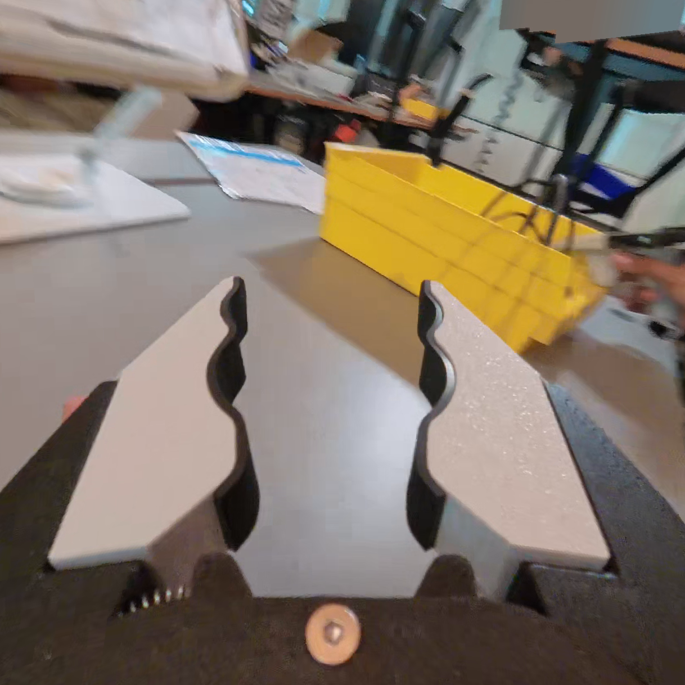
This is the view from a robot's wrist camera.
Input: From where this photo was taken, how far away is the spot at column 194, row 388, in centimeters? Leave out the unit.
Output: 9.0
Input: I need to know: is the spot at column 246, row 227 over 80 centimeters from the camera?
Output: no
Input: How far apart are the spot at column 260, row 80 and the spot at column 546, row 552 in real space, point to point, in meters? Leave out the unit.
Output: 2.869
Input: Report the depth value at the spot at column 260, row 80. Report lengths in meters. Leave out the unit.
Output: 2.462
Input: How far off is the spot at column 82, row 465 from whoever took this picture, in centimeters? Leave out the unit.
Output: 7.4
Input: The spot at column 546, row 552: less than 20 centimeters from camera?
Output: yes
